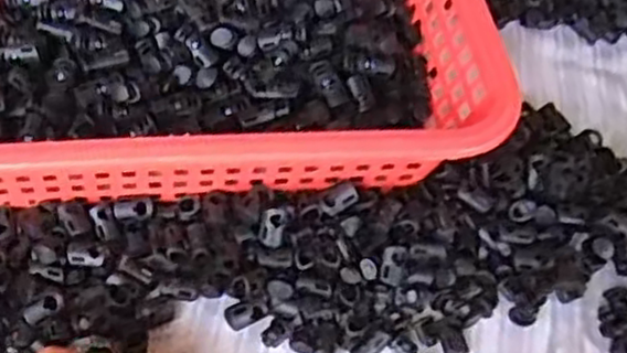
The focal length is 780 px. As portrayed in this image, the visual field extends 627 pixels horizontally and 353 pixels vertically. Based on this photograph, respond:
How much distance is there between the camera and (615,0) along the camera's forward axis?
1.792 ft

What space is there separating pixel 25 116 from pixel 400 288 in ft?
0.688

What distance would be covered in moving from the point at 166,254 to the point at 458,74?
0.584 feet

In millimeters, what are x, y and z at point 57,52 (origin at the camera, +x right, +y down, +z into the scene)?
(-136, -67, 403)

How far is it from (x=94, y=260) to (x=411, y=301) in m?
0.161

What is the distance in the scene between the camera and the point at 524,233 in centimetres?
41.8

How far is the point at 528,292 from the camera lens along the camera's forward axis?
413mm

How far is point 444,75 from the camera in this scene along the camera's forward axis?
0.439m

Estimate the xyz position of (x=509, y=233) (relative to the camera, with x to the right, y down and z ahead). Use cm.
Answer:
(9.7, 3.0, 41.8)

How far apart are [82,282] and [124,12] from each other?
0.154 metres

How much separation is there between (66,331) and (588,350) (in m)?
0.257

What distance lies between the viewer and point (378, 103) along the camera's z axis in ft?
1.427

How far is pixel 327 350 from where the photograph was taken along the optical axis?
37.6 cm

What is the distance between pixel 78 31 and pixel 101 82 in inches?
1.46

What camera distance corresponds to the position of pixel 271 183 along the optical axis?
40.3 cm

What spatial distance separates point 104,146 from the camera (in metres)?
0.369

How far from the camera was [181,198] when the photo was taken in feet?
1.332

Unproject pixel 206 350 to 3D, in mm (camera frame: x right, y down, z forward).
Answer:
(-52, 86, 377)
